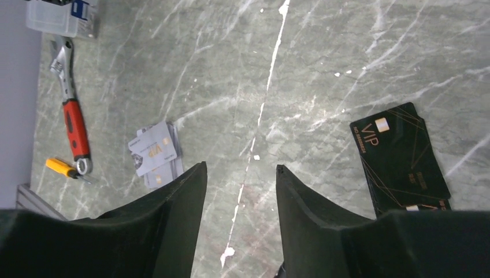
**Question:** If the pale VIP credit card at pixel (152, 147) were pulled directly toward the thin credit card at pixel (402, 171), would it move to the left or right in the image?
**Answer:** right

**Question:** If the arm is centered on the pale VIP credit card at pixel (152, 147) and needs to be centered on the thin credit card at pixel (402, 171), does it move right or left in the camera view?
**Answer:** right

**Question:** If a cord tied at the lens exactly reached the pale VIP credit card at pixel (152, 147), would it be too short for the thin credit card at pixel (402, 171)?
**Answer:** no

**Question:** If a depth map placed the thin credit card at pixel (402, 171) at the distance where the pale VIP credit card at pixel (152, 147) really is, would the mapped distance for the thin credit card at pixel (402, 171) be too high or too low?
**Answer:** too high

